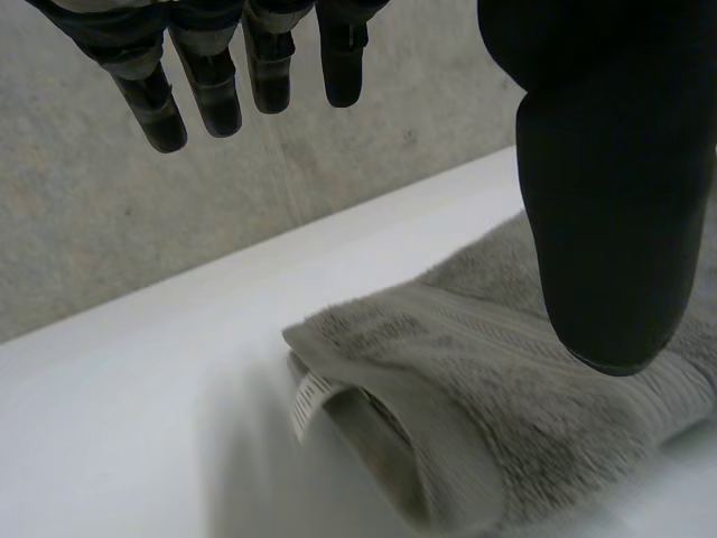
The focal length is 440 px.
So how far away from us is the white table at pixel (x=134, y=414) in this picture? 30.0 centimetres.
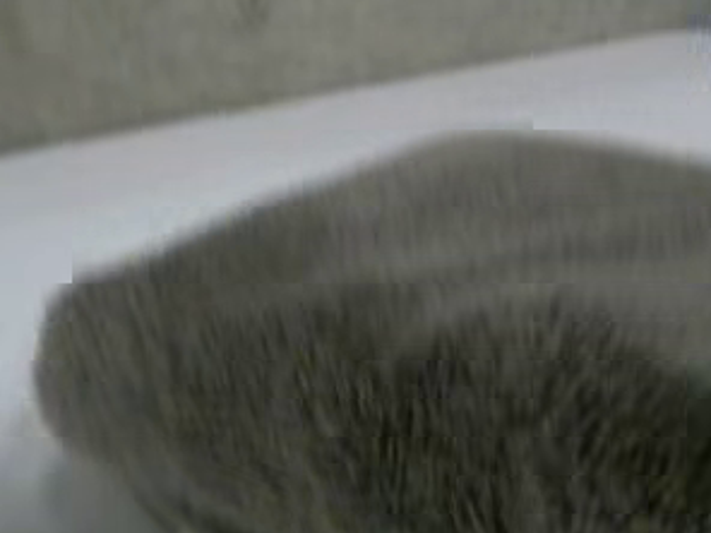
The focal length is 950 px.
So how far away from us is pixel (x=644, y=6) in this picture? 85.8 centimetres.
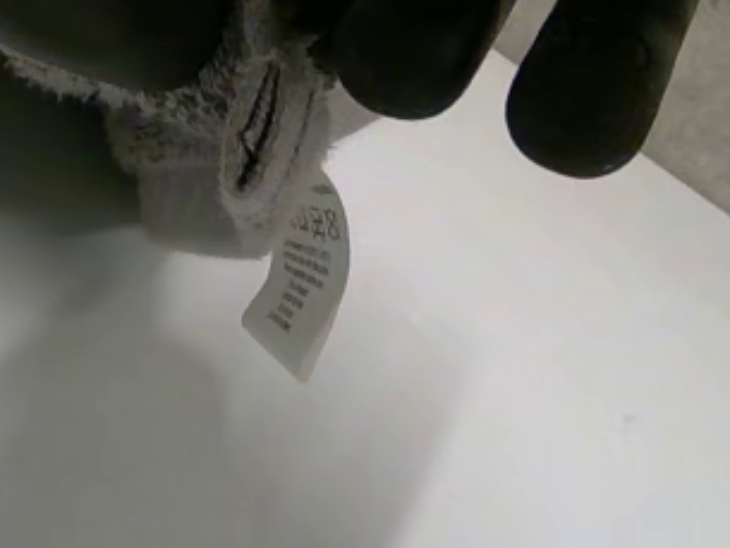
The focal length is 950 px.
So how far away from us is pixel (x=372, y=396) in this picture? 25.3 centimetres.
